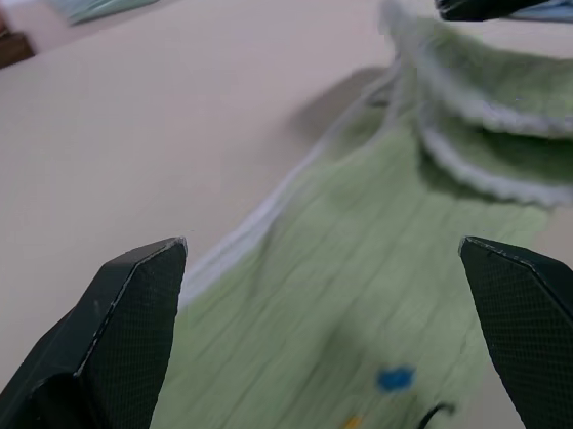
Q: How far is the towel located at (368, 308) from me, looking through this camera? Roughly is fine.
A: approximately 14 centimetres
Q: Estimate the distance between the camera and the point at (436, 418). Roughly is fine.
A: approximately 11 centimetres
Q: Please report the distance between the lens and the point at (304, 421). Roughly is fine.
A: approximately 12 centimetres
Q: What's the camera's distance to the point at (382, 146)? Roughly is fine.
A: approximately 20 centimetres
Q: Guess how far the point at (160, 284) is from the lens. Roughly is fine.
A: approximately 8 centimetres
